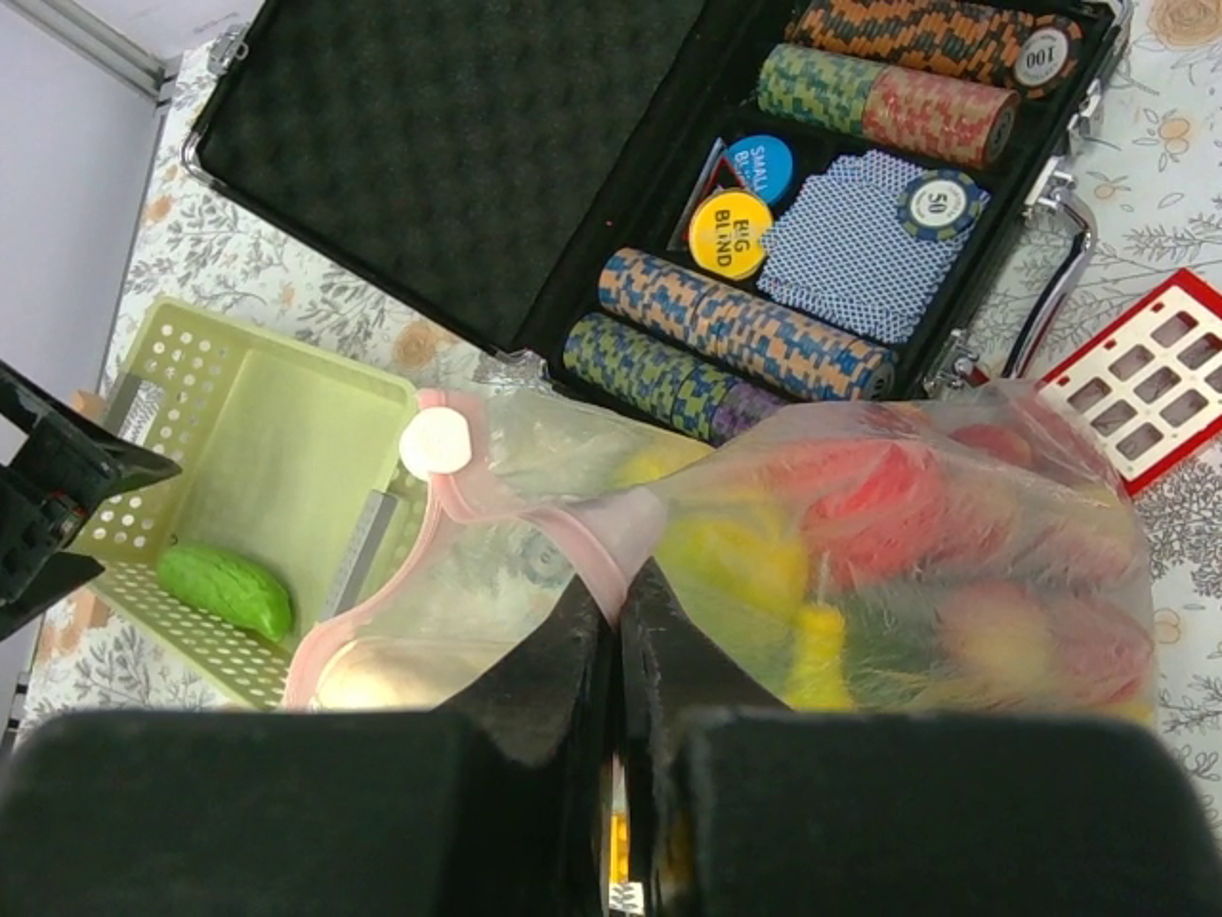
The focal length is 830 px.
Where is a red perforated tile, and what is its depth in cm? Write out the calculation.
Location: (1167, 369)
Edges: (1125, 314), (1217, 433)
Apparent size = sqrt((1217 - 1125)^2 + (433 - 314)^2) = 150 px
Actual size ≈ 6.3 cm
Distance = focal length * actual size / apparent size = 830 * 6.3 / 150 = 34.9 cm
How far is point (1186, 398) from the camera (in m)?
0.345
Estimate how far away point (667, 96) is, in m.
0.497
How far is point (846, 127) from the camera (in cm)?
44.7
